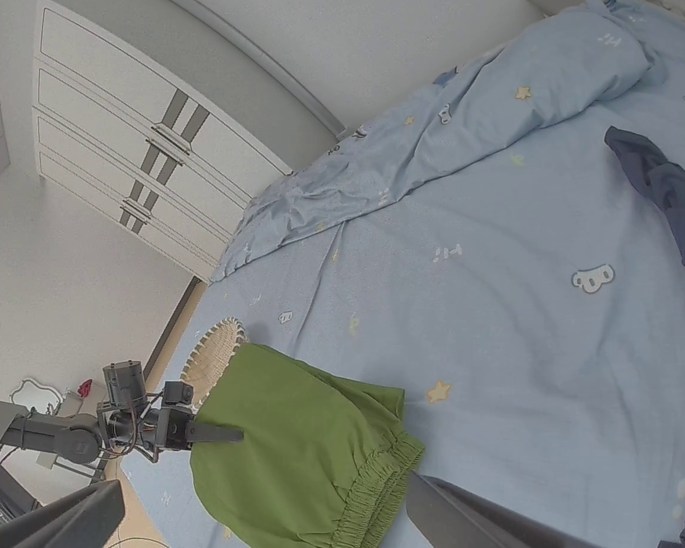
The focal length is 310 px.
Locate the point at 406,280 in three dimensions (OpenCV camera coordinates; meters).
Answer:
(0.111, 0.010, 0.547)

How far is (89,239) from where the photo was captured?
9.146ft

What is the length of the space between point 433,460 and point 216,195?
5.663ft

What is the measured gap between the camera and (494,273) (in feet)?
1.436

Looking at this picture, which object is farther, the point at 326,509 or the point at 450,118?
the point at 450,118

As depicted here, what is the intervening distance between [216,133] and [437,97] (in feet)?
3.417

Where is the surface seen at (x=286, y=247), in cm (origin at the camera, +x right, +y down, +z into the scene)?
(-18.5, -9.2, 102.3)

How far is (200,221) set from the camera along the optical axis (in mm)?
1898

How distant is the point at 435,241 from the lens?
1.838 feet

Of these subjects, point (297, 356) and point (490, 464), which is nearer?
point (490, 464)

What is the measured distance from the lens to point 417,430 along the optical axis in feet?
1.167

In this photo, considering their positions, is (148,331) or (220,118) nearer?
(220,118)

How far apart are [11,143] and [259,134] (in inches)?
128.94

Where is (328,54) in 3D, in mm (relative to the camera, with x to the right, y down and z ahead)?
(-11, -1108, 1442)

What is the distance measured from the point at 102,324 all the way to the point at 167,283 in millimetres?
938

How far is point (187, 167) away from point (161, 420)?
158.9 centimetres

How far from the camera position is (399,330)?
485mm

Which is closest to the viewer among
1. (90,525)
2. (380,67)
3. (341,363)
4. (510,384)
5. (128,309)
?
(90,525)

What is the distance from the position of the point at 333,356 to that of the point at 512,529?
19.66 inches

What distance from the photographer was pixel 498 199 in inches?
20.40

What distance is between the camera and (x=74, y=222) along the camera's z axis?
106.19 inches

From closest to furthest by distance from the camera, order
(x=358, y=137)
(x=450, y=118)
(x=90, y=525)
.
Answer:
1. (x=90, y=525)
2. (x=450, y=118)
3. (x=358, y=137)

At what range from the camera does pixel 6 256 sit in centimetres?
207.5
